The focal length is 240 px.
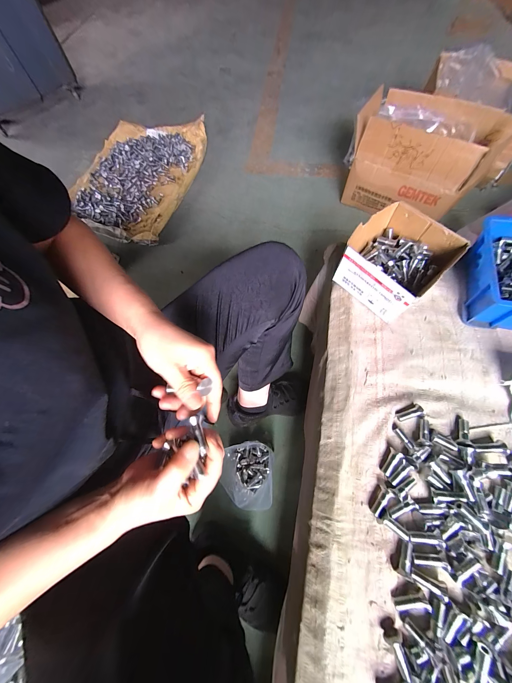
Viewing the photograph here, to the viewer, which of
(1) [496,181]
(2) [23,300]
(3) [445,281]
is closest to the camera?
(2) [23,300]

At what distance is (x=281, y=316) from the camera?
1.279 ft

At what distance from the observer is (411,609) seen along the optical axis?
0.861 feet

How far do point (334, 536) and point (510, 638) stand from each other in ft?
0.629

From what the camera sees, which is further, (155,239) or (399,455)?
(155,239)

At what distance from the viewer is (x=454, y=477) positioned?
0.303 meters

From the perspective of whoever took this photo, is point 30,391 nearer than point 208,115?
Yes

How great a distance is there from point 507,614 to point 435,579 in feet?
0.235

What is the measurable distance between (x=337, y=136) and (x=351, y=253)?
3.495ft

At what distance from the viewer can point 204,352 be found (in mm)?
250

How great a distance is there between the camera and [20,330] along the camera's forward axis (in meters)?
0.157

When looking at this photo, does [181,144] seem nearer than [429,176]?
No

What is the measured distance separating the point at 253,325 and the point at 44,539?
12.80 inches

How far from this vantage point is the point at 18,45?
115.3 cm

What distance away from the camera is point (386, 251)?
0.423m

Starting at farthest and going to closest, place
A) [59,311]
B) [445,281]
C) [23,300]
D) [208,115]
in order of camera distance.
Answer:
[208,115] > [445,281] > [59,311] > [23,300]

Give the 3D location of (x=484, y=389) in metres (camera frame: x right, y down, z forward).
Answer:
(0.351, 0.074, 0.363)

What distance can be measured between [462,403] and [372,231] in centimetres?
31.5

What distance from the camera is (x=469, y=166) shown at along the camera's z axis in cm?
68.2

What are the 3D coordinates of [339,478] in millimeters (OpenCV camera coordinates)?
(112, 184, 318)

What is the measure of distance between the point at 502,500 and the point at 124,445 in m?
0.478

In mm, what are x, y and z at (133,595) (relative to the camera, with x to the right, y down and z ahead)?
(-118, 246, 229)

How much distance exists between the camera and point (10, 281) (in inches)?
6.20
